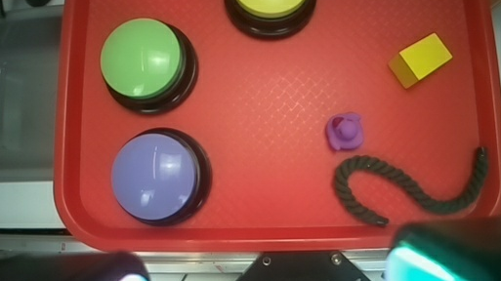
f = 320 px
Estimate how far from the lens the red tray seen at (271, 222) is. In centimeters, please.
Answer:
28.7 cm
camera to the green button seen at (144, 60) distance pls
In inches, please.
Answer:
10.6 in
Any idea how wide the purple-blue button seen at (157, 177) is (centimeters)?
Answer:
6.7 cm
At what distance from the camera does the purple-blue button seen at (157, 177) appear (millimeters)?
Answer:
252 mm
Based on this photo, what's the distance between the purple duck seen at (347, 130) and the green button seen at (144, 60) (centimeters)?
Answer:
18.3 cm
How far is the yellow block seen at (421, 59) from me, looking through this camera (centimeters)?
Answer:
28.8 cm
